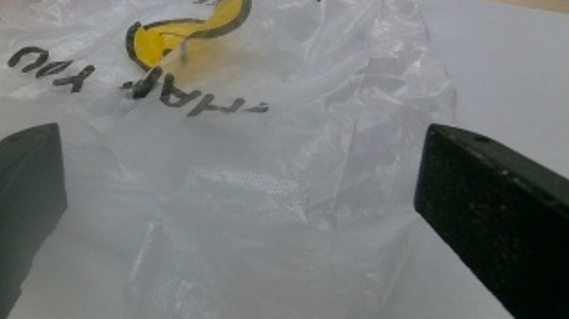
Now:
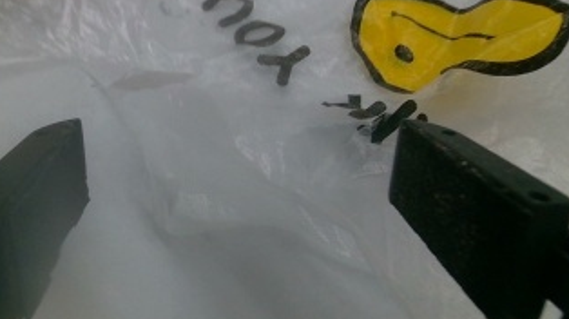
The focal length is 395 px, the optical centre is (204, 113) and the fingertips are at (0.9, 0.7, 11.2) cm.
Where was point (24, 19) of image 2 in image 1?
out of view
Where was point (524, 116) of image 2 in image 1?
[240, 59]
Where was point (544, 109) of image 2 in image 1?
[251, 51]
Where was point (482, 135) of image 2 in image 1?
[217, 77]
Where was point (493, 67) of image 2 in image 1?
[209, 33]
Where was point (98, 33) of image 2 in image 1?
out of view
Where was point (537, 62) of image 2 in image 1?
[235, 24]
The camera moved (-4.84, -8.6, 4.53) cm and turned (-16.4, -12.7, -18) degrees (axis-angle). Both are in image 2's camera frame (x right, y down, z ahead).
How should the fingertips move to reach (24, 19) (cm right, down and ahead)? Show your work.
Same point in image 1: out of view, so can't triangulate
Depth by eye: about 22.4 cm
Right of the camera = (x - centre x) * depth / focal length = (24 - 204) * 22.4 / 395 = -10.2 cm
Down from the camera = (y - centre y) * depth / focal length = (19 - 113) * 22.4 / 395 = -5.3 cm
Offset = (right, down, depth) - fingertips = (-10.2, -5.3, 22.4) - (0.9, 0.7, 11.2) = (-11.1, -6.0, 11.2) cm
Between the fingers? no
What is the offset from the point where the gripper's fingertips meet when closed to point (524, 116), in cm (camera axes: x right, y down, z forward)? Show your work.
Same point in image 1: (240, 59)
Lens distortion: small
With the camera's turn undone = (240, 59) rotated by (16.4, 12.7, 18) degrees = (374, -38)
Parallax in y = -38 - 116 = -154 px
Pixels from centre = -38 - 113 = -151 px
Depth = (focal length * move down - pixels from centre * move ahead) / parallax = (395 * (-8.6) - (-151) * 4.53) / (-154) = (-3397 - (-684.03)) / (-154) = -2712.97 / (-154) = 17.6 cm
Right of the camera: about 14.4 cm
Down from the camera: about 0.2 cm
Offset = (right, down, depth) - fingertips = (14.4, 0.2, 17.6) - (0.9, 0.7, 11.2) = (13.5, -0.5, 6.4) cm
Between the fingers? no
